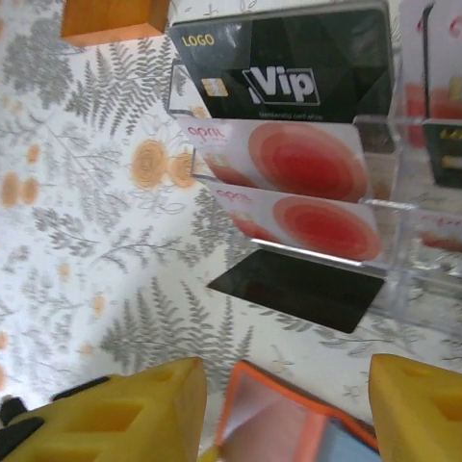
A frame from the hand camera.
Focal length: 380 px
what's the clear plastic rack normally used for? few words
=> holding or displaying cards
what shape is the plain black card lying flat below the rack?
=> rectangle with rounded corners
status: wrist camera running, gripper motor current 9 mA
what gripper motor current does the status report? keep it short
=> 9 mA
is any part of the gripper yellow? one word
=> Yes
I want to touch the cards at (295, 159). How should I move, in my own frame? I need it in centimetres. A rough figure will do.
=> Right 0 cm / up 3 cm / forward 9 cm.
